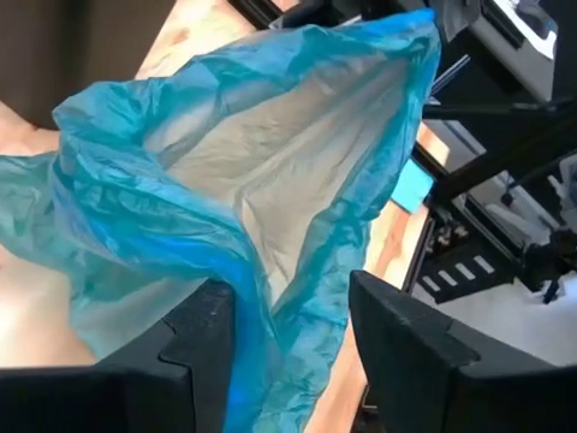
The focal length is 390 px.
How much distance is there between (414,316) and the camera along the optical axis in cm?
7.7

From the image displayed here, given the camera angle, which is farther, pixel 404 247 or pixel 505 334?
pixel 505 334

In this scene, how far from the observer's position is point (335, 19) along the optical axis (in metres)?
0.63

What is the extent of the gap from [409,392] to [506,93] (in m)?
1.04

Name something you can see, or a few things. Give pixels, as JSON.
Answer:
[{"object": "rim film", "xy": [287, 260]}]

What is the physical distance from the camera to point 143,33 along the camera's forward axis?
0.40 metres

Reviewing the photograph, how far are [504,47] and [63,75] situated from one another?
944 millimetres

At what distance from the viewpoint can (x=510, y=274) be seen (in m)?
0.79

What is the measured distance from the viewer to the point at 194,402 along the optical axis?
2.34 inches

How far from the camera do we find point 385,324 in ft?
0.27

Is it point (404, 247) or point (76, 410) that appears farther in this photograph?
point (404, 247)

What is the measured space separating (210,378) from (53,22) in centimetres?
33.0

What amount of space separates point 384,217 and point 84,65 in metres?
0.49

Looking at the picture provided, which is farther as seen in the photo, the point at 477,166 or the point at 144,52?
the point at 477,166

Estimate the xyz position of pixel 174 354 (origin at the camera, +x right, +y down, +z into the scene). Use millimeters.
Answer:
(-18, 22, 60)

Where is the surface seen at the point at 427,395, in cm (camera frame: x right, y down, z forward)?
(2.3, 3.0, 6.7)

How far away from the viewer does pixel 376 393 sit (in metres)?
0.09

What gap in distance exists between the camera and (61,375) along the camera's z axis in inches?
1.30
